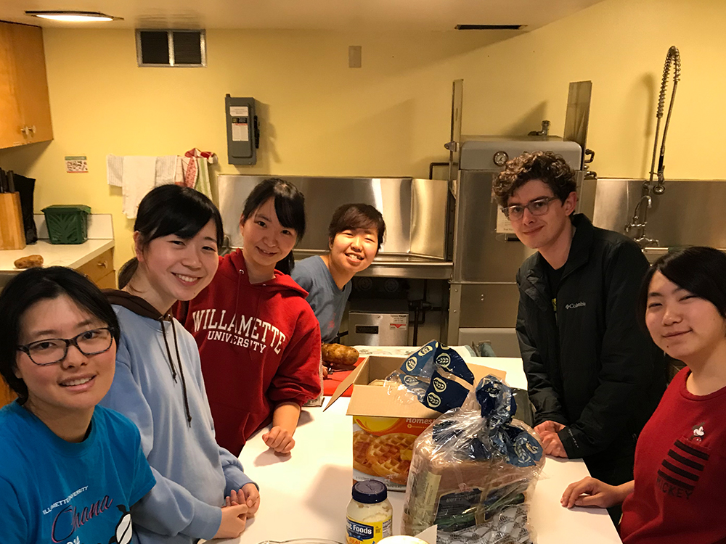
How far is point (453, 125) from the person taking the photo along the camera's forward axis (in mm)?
3399

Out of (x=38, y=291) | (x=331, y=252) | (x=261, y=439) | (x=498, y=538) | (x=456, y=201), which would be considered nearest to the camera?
(x=38, y=291)

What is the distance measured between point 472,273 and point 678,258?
229 centimetres

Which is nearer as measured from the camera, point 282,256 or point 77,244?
point 282,256

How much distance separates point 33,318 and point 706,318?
1.17m

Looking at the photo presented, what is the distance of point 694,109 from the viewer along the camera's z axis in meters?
3.65

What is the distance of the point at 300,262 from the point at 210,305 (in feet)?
1.96

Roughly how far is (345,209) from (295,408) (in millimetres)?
831

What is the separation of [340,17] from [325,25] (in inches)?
18.0

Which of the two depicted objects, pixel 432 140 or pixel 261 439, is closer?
pixel 261 439

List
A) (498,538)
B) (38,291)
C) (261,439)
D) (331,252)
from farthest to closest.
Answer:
(331,252), (261,439), (498,538), (38,291)

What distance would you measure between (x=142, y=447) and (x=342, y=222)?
1.22m

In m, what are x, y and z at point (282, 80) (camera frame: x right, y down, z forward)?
(-0.49, -1.16, 3.72)

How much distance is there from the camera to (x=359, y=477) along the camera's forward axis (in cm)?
129

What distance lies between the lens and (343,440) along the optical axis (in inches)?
61.4

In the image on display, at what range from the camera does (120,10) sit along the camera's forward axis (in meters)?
2.78

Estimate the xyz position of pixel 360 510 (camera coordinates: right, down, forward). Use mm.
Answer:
(-4, 393, 1008)

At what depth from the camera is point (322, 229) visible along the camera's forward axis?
382 centimetres

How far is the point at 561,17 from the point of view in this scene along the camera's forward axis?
2837 mm

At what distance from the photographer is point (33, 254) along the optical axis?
349 cm

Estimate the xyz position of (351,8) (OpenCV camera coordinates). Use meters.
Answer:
(-0.05, -1.14, 2.65)

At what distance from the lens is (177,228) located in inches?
49.1
